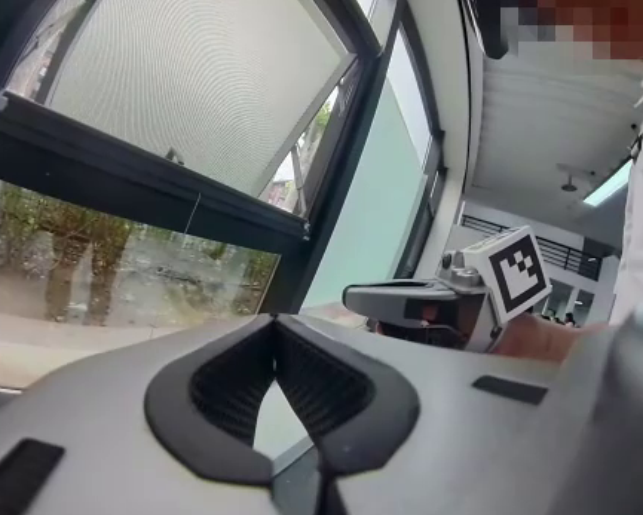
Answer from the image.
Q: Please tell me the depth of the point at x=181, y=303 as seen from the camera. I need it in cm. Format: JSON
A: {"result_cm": 66.2}
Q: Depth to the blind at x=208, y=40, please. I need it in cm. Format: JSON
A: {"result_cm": 38.5}
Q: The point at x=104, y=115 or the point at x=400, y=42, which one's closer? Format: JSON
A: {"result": "point at x=104, y=115"}
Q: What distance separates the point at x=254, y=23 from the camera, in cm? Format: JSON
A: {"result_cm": 42.3}
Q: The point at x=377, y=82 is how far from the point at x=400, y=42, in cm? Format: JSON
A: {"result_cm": 79.0}
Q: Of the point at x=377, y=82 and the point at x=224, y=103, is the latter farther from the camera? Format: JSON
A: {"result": false}
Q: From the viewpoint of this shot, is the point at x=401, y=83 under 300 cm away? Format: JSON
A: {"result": true}
